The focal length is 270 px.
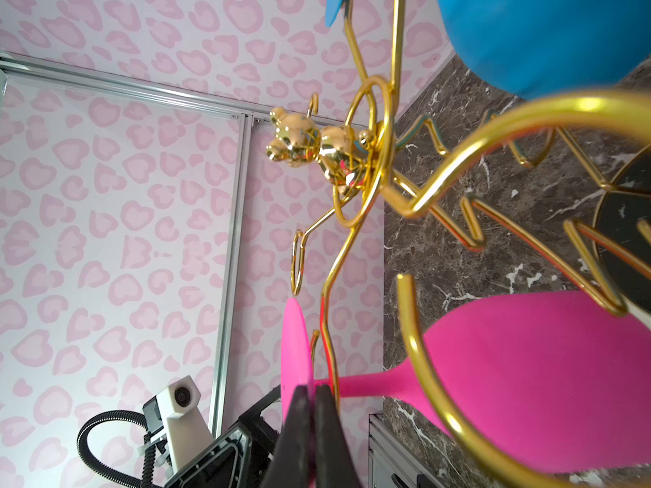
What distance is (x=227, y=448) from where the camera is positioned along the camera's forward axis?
209 mm

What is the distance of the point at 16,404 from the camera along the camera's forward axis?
1.745ft

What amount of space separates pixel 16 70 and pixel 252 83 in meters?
0.544

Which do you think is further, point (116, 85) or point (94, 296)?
point (116, 85)

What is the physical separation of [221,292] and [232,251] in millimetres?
103

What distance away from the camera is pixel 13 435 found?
52.2 cm

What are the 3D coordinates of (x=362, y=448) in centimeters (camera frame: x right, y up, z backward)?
(9.3, -49.4, -70.9)

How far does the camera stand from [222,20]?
517 mm

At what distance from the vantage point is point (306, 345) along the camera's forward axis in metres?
0.095

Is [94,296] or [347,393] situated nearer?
[347,393]

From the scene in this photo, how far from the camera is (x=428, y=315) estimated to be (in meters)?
0.532

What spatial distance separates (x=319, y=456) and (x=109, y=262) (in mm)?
754

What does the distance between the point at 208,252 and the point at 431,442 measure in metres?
0.602

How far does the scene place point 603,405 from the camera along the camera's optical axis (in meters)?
0.114

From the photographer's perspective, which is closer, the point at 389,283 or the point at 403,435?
the point at 403,435

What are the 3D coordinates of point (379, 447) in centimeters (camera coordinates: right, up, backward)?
(12.6, -45.7, -66.3)

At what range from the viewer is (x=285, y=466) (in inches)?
2.39

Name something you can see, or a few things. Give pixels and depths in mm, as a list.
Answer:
- stem (361, 382): 116 mm
